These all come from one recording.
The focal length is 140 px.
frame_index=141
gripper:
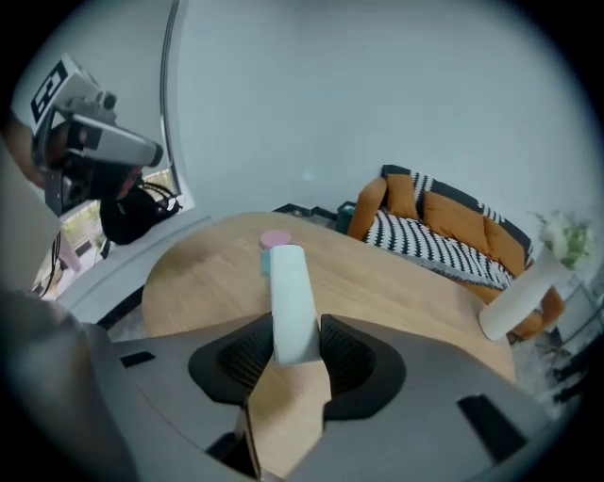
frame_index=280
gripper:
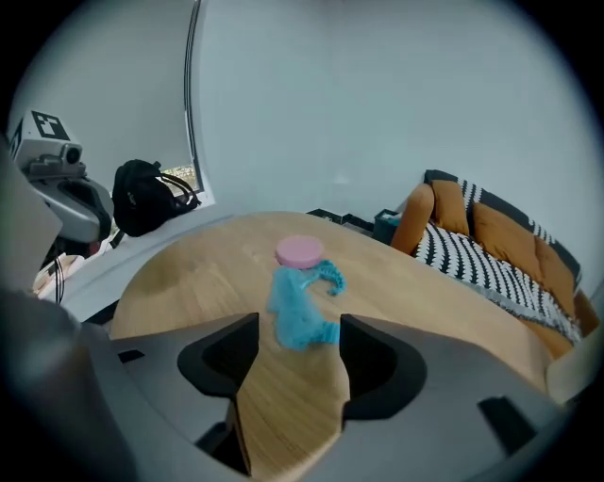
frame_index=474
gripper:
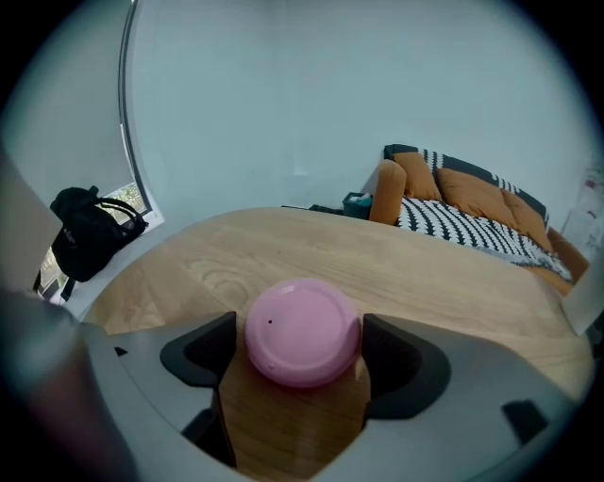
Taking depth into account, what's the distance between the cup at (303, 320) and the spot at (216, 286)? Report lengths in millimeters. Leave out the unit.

104

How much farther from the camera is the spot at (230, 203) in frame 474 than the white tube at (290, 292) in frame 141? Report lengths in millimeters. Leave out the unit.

719

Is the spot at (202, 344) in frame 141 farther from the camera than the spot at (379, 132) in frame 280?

no

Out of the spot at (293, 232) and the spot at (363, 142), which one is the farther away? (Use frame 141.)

spot at (363, 142)

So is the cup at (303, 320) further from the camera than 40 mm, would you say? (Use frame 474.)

yes

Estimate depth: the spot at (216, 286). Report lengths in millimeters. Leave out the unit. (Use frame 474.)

140

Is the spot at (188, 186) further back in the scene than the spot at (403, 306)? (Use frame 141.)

yes

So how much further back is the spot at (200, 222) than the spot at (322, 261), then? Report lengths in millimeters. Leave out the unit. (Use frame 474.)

119

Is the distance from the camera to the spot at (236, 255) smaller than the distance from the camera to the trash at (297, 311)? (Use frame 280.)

no

